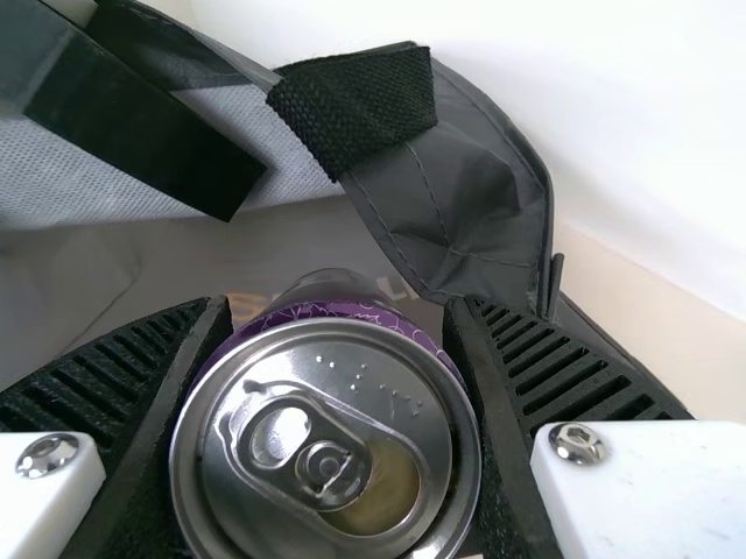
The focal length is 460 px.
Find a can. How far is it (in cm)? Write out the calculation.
Position in the image: (324, 441)
Endpoints: (181, 414), (472, 414)
Apparent size = 472 - 181 = 291 px
True size ≈ 5.2 cm
Distance = focal length * true size / apparent size = 460 * 5.2 / 291 = 8.2 cm
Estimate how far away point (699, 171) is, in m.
0.33
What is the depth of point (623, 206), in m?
0.39
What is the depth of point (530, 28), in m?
0.36
